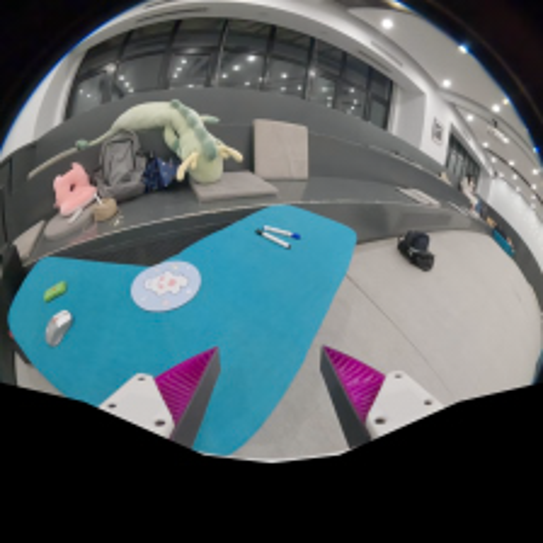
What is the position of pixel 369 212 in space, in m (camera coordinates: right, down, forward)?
(0.756, -0.453, 1.476)

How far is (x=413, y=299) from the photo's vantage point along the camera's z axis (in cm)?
128.5

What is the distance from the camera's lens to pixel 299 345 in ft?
1.400

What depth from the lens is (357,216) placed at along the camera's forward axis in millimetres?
1431

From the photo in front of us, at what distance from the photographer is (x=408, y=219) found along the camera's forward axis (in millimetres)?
1877

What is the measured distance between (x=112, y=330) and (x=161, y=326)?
130mm

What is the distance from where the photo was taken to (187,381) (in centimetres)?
10.4

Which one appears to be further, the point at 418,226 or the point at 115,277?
the point at 418,226

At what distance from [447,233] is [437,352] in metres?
2.916

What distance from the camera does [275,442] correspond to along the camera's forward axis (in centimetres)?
55.7

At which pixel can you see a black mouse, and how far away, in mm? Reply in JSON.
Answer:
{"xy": [418, 248], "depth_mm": 1667}

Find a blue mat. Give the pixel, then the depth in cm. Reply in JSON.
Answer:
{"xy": [243, 304], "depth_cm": 49.8}

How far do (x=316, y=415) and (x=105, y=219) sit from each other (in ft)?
4.181

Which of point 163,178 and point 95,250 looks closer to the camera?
point 95,250

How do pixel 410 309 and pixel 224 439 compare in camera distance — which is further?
pixel 410 309

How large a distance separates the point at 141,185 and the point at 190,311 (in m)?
0.964

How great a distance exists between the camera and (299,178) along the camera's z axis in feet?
5.099

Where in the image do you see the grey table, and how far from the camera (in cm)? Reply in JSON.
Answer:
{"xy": [364, 279], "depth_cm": 138.9}

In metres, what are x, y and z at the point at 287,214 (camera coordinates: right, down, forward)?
(0.071, -0.259, 0.957)

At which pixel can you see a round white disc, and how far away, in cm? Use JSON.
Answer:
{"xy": [163, 287], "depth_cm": 49.7}

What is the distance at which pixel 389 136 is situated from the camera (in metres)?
2.505
